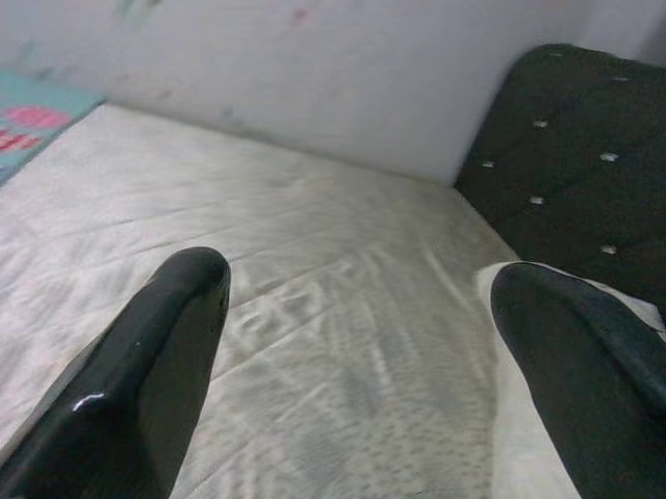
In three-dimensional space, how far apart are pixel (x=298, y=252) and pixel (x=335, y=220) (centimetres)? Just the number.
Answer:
19.6
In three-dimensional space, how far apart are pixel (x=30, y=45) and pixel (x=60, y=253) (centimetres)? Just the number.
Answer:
77.4
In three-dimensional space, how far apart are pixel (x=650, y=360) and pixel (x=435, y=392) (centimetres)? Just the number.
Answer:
62.6
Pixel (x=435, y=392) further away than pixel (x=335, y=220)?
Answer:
no
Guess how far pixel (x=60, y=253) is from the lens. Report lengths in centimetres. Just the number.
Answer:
63.4
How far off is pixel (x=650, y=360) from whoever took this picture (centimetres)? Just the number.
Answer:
6.1
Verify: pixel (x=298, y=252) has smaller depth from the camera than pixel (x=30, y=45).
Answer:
yes
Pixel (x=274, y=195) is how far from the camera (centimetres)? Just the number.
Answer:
102.2
